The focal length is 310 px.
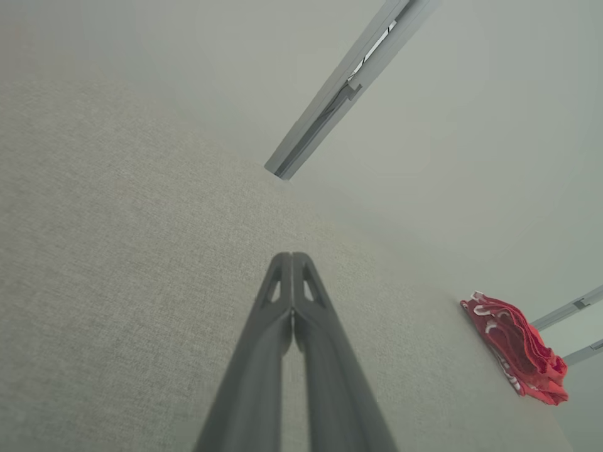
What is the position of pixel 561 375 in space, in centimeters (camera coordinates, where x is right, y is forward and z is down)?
(40.2, 45.2, 23.1)

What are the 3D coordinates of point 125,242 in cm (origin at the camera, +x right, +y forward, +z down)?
(-11.5, 19.8, 1.1)

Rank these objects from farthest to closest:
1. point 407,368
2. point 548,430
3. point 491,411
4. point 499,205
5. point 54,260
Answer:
1. point 499,205
2. point 548,430
3. point 491,411
4. point 407,368
5. point 54,260

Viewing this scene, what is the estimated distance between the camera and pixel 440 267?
91.0 cm

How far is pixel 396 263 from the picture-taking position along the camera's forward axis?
0.496 meters

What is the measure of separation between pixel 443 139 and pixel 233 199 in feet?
1.860

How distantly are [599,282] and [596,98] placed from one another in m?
0.617

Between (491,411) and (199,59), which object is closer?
(491,411)

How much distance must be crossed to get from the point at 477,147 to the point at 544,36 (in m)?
0.228

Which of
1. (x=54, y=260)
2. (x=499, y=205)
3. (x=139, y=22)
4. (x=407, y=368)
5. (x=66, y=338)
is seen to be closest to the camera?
(x=66, y=338)

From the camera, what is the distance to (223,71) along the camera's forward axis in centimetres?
60.9

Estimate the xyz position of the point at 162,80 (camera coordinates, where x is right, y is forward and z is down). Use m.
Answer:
(-0.277, 0.614, -0.290)

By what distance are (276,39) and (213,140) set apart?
0.314 metres

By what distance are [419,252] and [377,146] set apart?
34.8cm

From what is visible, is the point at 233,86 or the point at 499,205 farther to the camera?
the point at 499,205

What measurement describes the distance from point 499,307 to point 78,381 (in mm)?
568

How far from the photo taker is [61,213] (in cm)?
18.4

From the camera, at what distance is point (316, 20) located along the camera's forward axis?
22.09 inches

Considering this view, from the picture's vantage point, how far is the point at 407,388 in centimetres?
27.7

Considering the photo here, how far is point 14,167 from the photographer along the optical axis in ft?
0.604

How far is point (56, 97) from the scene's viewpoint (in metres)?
0.253

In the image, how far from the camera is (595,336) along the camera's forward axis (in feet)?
3.038

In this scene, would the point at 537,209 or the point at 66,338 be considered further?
the point at 537,209
